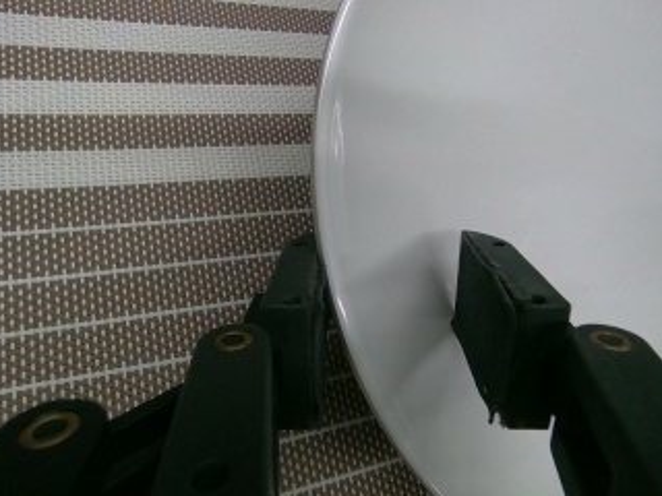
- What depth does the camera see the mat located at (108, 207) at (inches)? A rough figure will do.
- I'd estimate 5 in.
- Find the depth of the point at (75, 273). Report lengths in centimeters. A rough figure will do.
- Looks like 12 cm.
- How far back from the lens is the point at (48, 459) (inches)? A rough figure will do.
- The camera is 2 in from the point at (48, 459).
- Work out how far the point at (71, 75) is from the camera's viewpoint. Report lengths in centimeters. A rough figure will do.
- About 13 cm from the camera.
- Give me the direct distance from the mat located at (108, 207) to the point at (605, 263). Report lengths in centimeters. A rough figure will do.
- About 14 cm apart.
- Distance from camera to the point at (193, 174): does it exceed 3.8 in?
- yes
